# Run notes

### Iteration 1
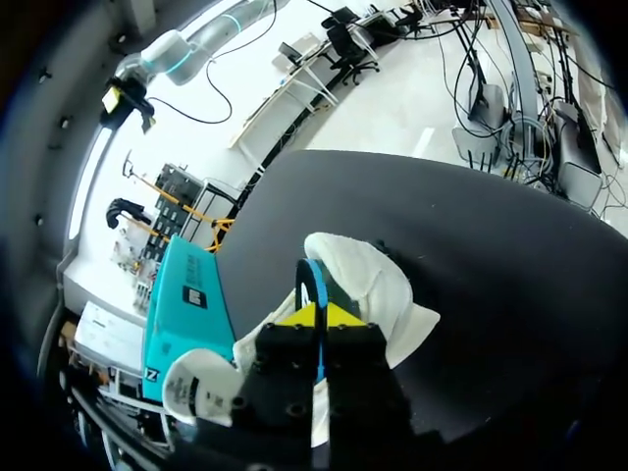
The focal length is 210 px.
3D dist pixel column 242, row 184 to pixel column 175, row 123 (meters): 1.42
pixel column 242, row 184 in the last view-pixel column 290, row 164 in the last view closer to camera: pixel column 290, row 164 in the last view
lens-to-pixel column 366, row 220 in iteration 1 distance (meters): 0.25

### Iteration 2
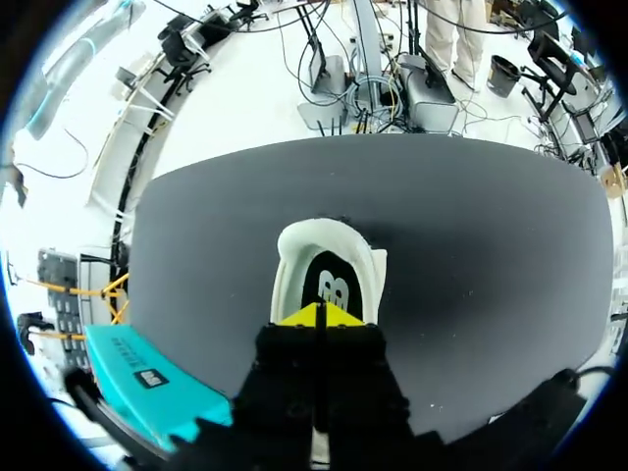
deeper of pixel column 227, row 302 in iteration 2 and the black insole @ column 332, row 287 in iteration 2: pixel column 227, row 302 in iteration 2
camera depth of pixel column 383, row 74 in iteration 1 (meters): 2.09

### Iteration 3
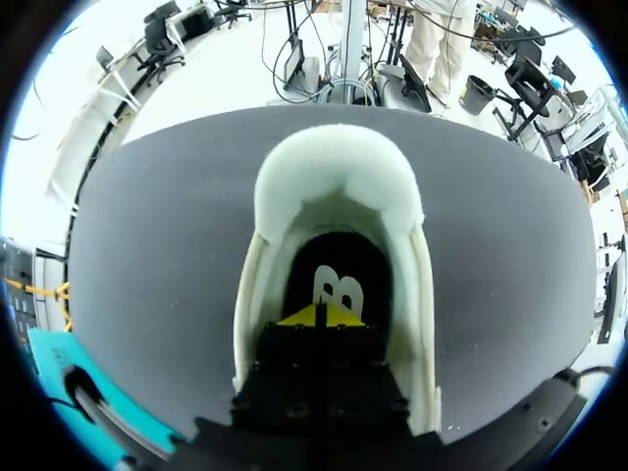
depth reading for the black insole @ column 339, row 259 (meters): 0.11
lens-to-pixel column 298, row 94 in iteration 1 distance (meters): 2.77
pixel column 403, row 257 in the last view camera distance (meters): 0.07
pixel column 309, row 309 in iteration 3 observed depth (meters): 0.10
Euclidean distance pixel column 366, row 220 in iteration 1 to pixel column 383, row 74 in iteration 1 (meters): 2.89
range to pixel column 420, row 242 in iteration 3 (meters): 0.07
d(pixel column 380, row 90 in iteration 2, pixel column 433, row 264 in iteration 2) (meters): 1.00
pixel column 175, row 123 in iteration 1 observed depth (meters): 2.00
